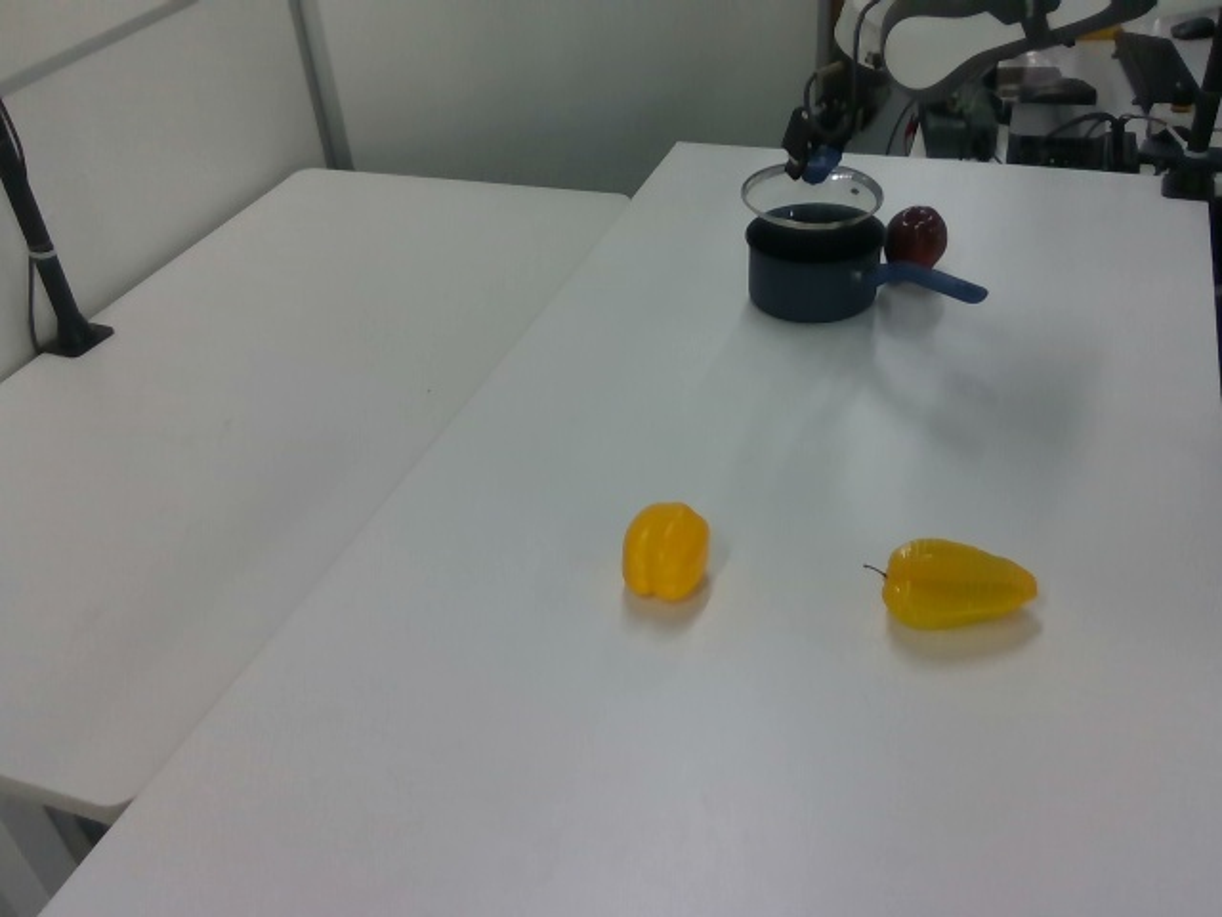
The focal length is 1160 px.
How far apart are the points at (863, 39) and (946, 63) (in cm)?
16.1
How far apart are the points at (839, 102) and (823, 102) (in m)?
0.020
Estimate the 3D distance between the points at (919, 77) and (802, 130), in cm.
21.8
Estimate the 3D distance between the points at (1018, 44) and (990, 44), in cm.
2.5
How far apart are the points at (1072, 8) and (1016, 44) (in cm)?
5.5
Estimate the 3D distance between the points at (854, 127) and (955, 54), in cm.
28.9
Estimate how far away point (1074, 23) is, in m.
0.988
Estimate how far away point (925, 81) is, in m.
1.082
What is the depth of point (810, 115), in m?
1.282
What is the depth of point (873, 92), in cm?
125.7
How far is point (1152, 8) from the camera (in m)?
0.962
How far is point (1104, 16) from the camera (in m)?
0.973
